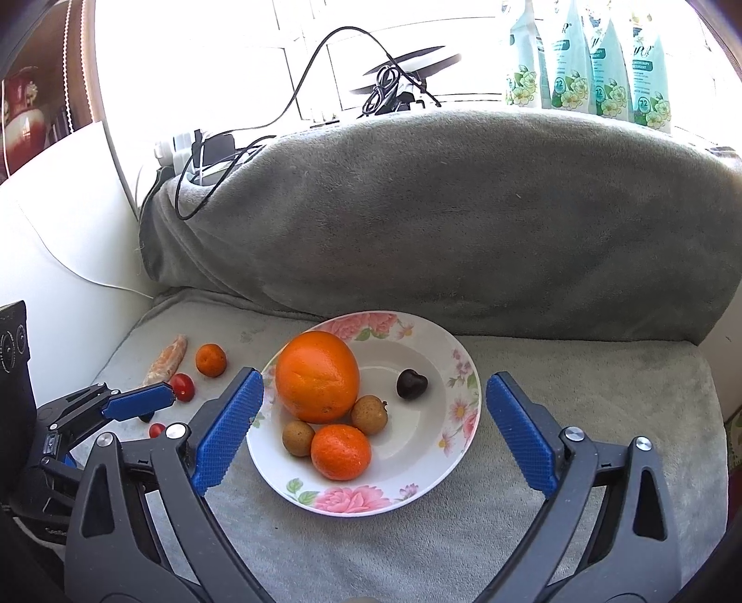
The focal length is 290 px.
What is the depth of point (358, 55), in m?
0.742
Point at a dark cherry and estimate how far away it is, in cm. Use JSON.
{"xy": [412, 384], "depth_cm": 20.7}
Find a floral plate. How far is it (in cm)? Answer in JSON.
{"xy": [457, 371], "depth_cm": 20.1}
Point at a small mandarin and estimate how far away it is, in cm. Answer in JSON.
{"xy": [341, 451], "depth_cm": 15.6}
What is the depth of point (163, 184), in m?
0.321
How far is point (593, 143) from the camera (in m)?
0.121
